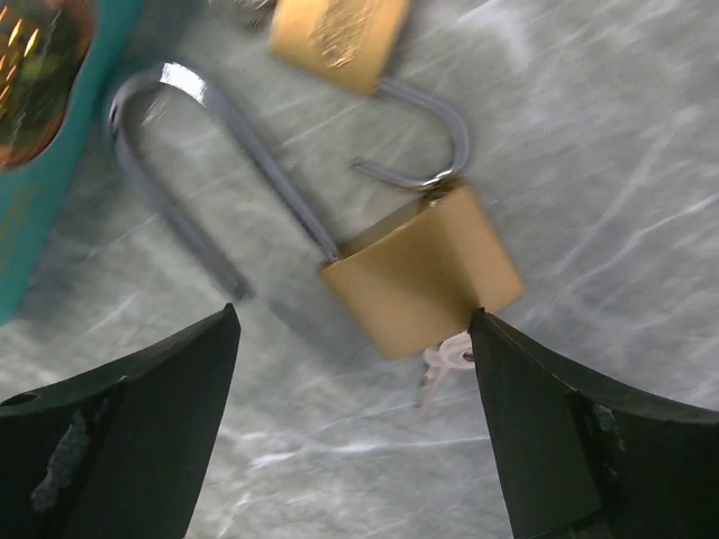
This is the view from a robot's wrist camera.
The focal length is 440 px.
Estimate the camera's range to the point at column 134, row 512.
About 3.4 inches.
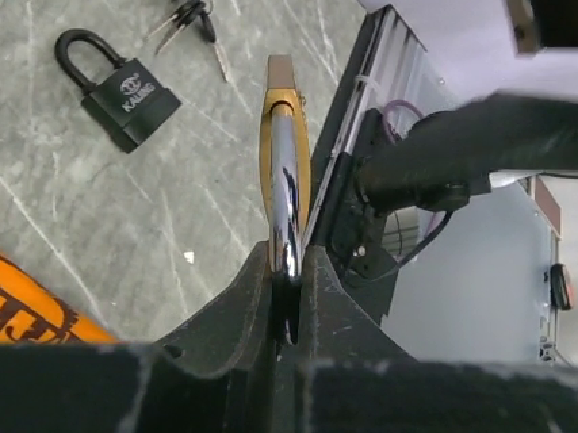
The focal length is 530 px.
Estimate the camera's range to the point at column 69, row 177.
About 14.1 inches.
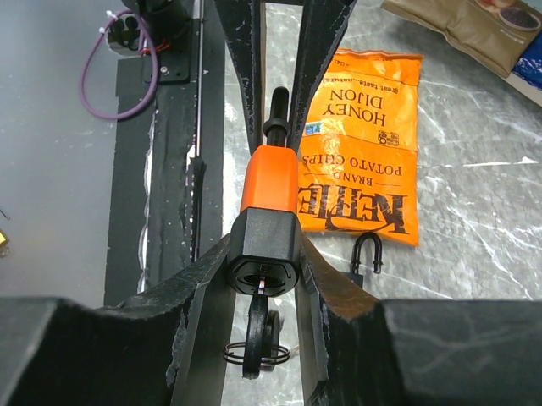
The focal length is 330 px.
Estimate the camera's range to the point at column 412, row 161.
About 17.5 inches.
